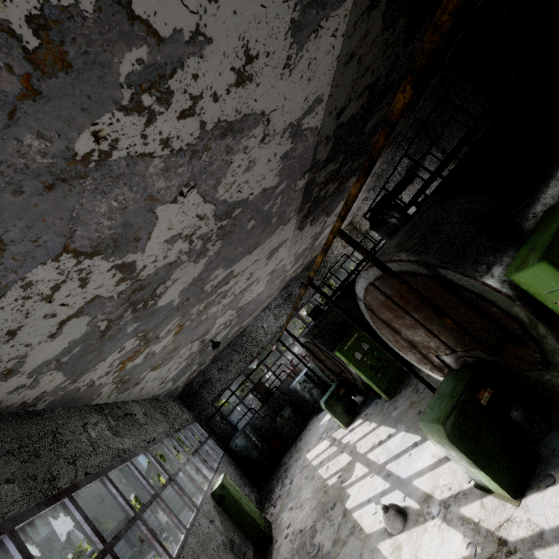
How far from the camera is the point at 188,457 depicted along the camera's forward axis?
10898mm

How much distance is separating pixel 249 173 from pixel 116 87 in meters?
3.32

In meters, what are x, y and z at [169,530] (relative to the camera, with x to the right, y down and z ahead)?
(-6.63, 15.06, 16.77)

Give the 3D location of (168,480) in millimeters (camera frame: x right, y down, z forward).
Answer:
(-3247, 5869, 8148)

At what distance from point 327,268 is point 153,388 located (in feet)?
46.9

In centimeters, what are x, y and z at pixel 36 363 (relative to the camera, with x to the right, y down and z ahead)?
(-430, 149, 494)

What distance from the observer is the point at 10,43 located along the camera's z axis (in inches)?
84.6

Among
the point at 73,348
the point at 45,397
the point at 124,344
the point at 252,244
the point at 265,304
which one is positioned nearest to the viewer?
the point at 73,348

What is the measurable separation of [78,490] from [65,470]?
0.44 meters

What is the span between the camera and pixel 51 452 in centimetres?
536

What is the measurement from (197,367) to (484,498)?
1407cm

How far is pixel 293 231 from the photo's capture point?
12.0m

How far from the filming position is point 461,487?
488 cm

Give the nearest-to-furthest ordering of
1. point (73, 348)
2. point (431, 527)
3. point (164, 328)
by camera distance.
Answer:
point (431, 527), point (73, 348), point (164, 328)

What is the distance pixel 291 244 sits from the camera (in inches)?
516

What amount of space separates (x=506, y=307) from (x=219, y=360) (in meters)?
17.0

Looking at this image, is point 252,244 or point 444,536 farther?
point 252,244

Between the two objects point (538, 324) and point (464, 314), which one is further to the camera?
point (464, 314)

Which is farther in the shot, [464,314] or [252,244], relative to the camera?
[252,244]

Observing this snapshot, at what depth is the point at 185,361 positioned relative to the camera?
1288cm

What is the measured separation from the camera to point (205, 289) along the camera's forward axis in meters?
8.72

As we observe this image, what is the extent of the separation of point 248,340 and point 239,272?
9.96 meters

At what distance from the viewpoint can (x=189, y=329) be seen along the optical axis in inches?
400
